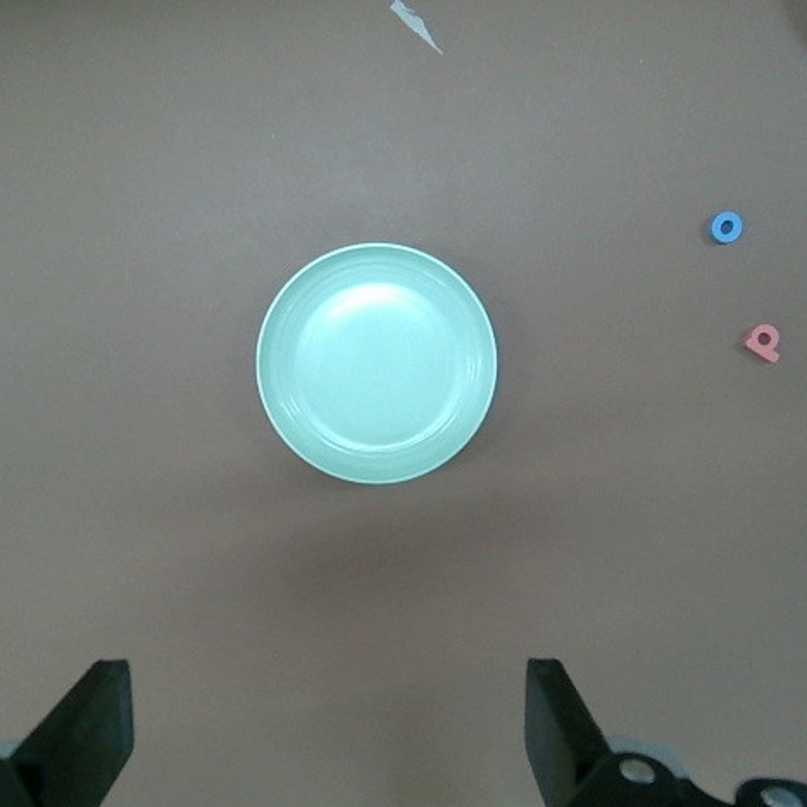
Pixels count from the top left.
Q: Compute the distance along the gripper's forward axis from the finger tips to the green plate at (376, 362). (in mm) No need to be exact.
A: It's 414 millimetres.
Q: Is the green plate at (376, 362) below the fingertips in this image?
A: No.
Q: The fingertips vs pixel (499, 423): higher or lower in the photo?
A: In the photo, the fingertips appear lower than pixel (499, 423).
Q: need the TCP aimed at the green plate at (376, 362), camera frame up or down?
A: Needs to go up.
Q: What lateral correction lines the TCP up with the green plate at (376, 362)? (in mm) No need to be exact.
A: About 13 millimetres to the right.
